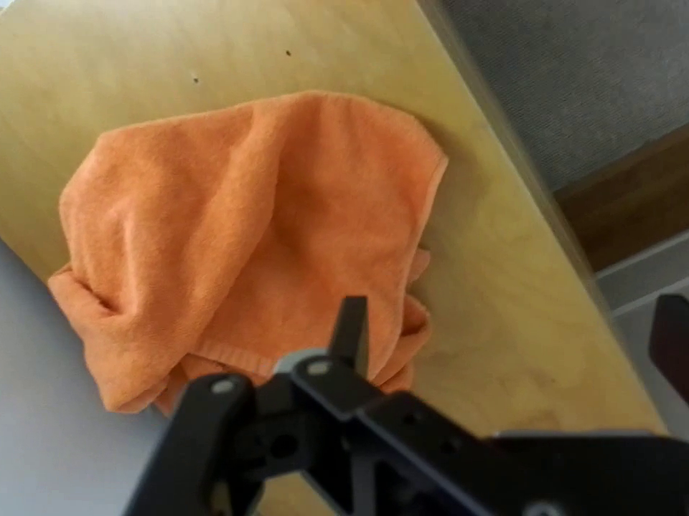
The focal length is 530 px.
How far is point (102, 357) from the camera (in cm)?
37.6
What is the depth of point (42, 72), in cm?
46.5
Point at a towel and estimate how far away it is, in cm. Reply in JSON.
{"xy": [245, 208], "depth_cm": 38.2}
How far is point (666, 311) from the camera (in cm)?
15.1
